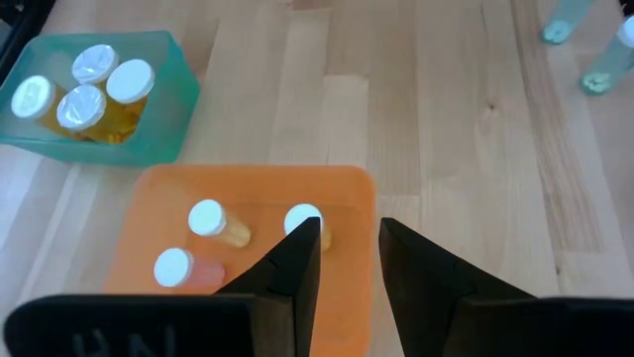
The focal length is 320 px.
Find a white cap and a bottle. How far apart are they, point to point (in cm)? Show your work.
White cap: pixel (131, 80), depth ≈ 29.7 cm
Bottle: pixel (214, 223), depth ≈ 23.0 cm
Difference across the image ≈ 16.0 cm
Depth difference = 29.7 - 23.0 = 6.7 cm
Straight-line distance = √(difference across the image² + depth difference²) = √(16.0² + 6.7²) = 17.3 cm
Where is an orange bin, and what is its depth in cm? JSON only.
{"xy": [256, 191], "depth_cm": 27.9}
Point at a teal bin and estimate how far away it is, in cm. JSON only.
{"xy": [151, 148], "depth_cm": 29.8}
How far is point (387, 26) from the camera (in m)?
0.354
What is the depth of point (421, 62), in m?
0.327
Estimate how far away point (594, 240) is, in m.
0.239
